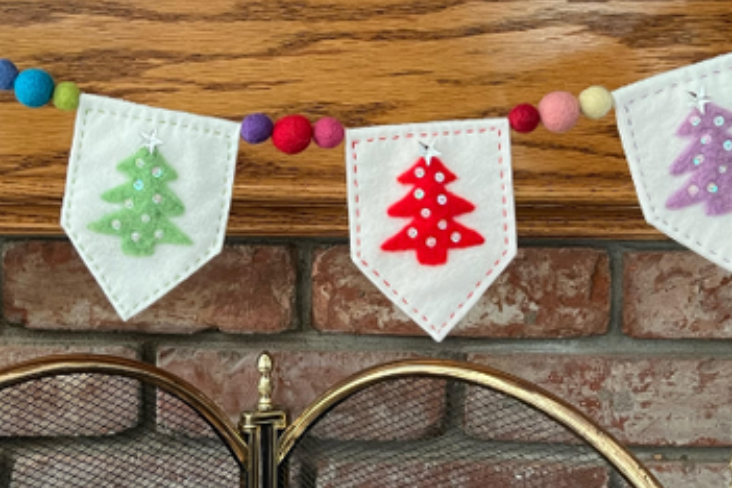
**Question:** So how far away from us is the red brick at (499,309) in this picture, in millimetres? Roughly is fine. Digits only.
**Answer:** 1102

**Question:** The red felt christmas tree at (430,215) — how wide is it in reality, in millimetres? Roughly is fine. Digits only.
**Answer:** 64

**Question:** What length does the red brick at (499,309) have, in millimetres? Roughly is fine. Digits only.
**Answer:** 201

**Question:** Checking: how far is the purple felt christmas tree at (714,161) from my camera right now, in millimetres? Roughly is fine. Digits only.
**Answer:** 973

